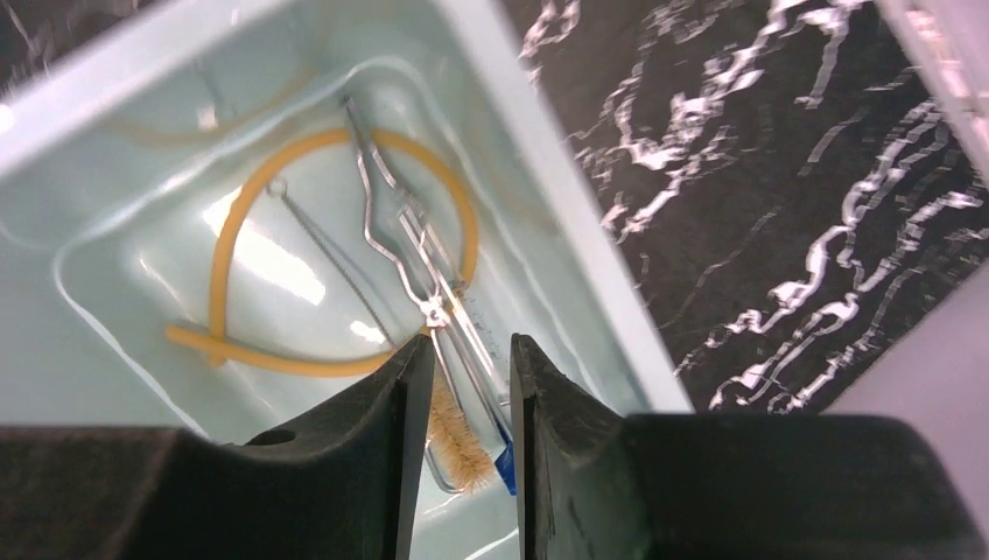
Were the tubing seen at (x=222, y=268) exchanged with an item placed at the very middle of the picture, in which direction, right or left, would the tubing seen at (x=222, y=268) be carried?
right
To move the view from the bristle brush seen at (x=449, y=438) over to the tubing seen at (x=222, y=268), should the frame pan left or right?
left
